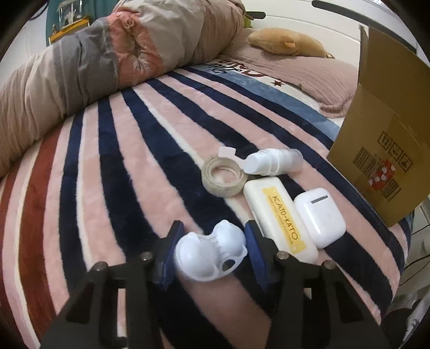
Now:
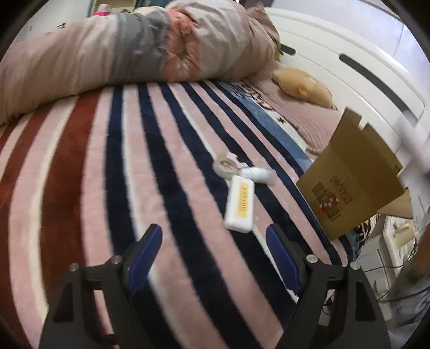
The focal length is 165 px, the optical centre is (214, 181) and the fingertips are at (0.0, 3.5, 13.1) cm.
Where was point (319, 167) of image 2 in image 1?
[355, 126]
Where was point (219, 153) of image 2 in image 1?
[203, 150]
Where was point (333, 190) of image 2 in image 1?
[385, 155]
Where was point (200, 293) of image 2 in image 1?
out of view
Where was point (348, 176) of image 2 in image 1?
[403, 128]
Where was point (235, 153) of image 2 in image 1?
[230, 145]
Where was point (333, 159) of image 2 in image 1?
[374, 108]
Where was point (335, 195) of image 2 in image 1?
[390, 162]
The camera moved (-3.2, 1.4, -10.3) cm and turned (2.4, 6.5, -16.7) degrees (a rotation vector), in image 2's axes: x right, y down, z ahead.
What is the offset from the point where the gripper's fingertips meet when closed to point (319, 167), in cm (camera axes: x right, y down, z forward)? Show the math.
Match in image 1: (355, 126)
Lens distortion: too large to triangulate
Depth ≈ 24.0 cm
Right of the camera ≈ 18.0 cm
Down from the camera ≈ -2.4 cm
From the fingertips = (right, down, depth) - fingertips = (18.0, -2.4, 24.0) - (0.0, 3.5, 13.1) = (18.0, -5.9, 10.9) cm
Is that point where the fingertips would close? no
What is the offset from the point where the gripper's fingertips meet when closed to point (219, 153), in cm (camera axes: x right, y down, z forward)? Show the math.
Match in image 1: (203, 150)
Lens distortion: small
With the camera's turn undone = (203, 150) rotated by (-2.4, -6.5, 16.7) degrees = (193, 152)
Disparity in x = 193 - 219 = -26 px
Pixels from centre = 193 - 214 = -21 px
Depth = (focal length × move right - pixels from centre × move ahead) / disparity = (165 × (-3.2) - (-21) × (-10.3)) / (-26) = (-528 - 216.3) / (-26) = -744.3 / (-26) = 28.6 cm
Right of the camera = (x - centre x) × depth / focal length = (219 - 214) × 28.6 / 165 = 0.9 cm
Down from the camera = (y - centre y) × depth / focal length = (153 - 181) × 28.6 / 165 = -4.9 cm
From the fingertips = (right, down, depth) - fingertips = (0.9, -4.9, 28.6) - (0.0, 3.5, 13.1) = (0.9, -8.4, 15.5) cm
Is that point where the fingertips would close? no
